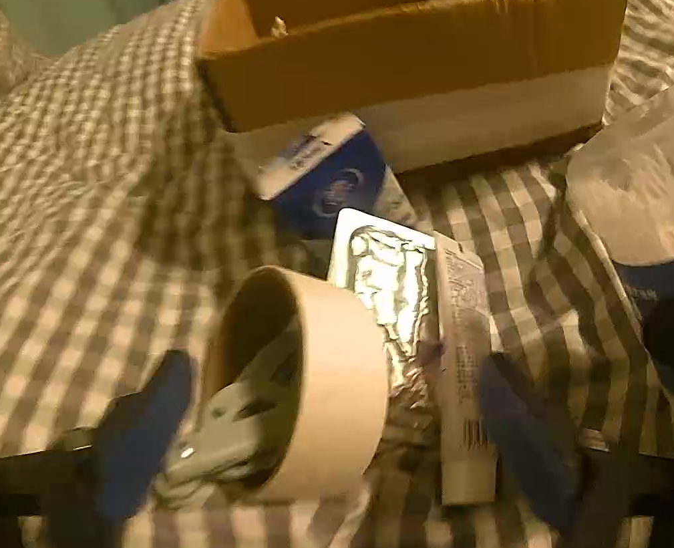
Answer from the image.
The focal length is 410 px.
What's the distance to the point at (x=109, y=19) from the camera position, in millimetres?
I'd say 1144 mm.
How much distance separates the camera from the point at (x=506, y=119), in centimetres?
Somewhere near 18.7 cm.
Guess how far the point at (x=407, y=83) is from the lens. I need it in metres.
0.163 m or so.
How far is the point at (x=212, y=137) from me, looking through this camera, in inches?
Approximately 11.6 in.
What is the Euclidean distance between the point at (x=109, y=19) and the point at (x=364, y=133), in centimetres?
My estimate is 157.1 cm.
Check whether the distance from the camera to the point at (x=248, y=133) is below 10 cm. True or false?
False.
